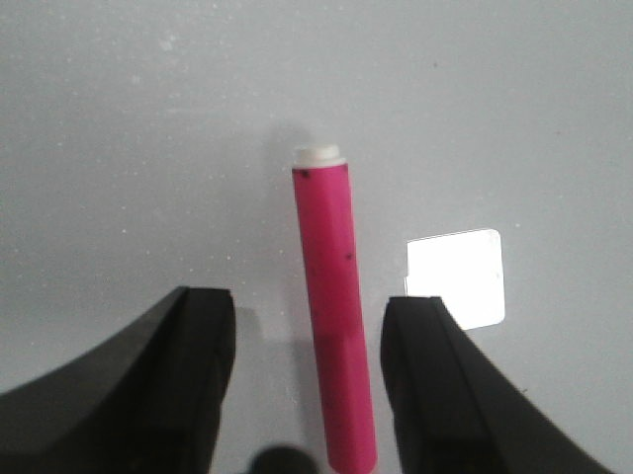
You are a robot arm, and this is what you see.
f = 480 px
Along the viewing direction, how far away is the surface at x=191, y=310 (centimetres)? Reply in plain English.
The surface at x=191, y=310 sits 10.5 centimetres from the camera.

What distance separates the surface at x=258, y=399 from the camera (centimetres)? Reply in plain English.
Measured from the camera, the surface at x=258, y=399 is 15.3 centimetres away.

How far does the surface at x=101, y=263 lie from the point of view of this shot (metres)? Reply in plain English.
Measured from the camera, the surface at x=101, y=263 is 0.139 metres away.

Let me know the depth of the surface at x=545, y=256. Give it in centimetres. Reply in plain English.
The surface at x=545, y=256 lies at roughly 15.8 centimetres from the camera.

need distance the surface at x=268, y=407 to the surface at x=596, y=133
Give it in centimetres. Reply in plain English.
The surface at x=268, y=407 and the surface at x=596, y=133 are 13.5 centimetres apart.

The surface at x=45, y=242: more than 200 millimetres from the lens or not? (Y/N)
N

